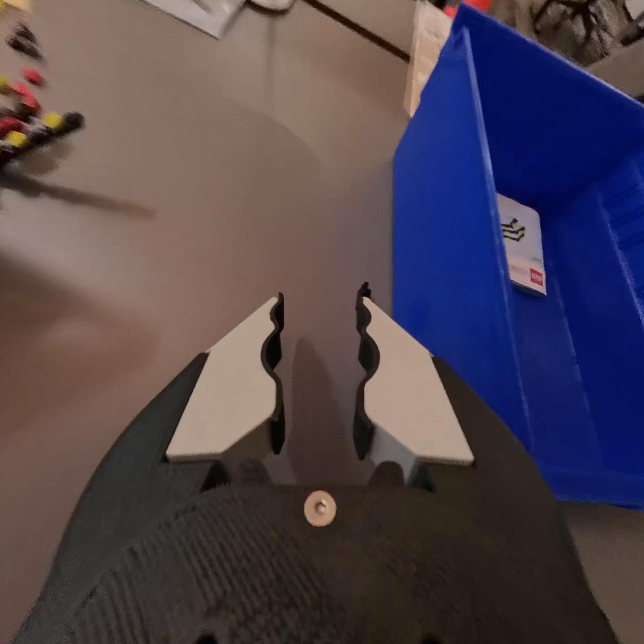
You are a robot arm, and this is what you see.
Pick the farther one: pixel (x=132, y=74) or pixel (x=466, y=430). Answer: pixel (x=132, y=74)
Along the viewing direction, how far away is pixel (x=304, y=20)? In centimeters, please. Number only. Answer: 30.4
Find which of pixel (x=49, y=229) and pixel (x=28, y=57) lies farther from the camera. Answer: pixel (x=28, y=57)
Where along the depth axis is pixel (x=2, y=47), counting from the camera? In centimeters, please. Number only. Answer: 18.3
